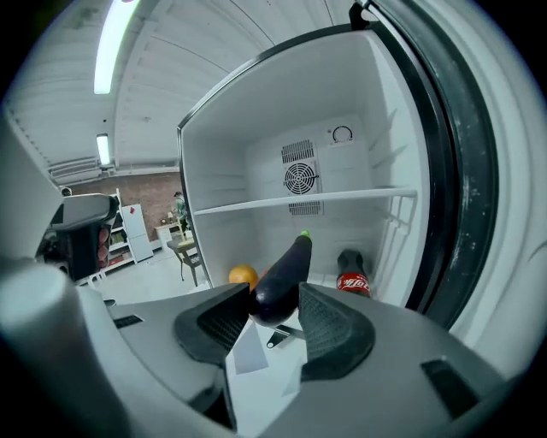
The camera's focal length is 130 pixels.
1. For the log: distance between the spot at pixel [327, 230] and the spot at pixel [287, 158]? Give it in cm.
Approximately 22.0 centimeters
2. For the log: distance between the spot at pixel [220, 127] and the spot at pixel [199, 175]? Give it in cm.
Approximately 12.2 centimeters
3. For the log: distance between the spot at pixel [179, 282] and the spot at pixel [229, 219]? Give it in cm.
Approximately 229.0 centimeters
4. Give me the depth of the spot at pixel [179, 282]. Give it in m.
Approximately 1.745 meters
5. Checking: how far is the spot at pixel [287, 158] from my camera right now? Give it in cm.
Approximately 33.0 centimeters
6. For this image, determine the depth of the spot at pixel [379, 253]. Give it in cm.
Approximately 21.2 centimeters
